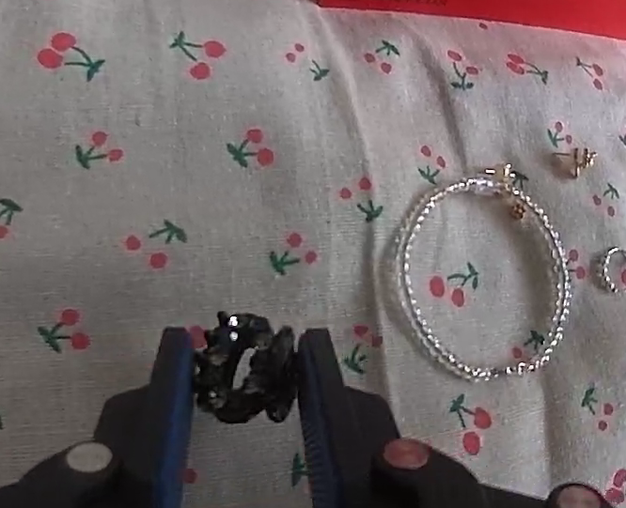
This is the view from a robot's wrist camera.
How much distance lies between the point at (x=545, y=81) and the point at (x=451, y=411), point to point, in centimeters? 12.5 centimeters
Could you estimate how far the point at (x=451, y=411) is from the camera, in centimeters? About 15.1 centimeters.
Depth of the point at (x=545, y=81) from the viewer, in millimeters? Around 197 millimeters.
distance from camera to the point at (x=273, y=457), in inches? The camera is 5.3 inches from the point at (x=273, y=457).
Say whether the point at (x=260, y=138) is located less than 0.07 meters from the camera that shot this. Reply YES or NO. NO.
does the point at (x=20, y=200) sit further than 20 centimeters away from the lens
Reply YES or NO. NO.
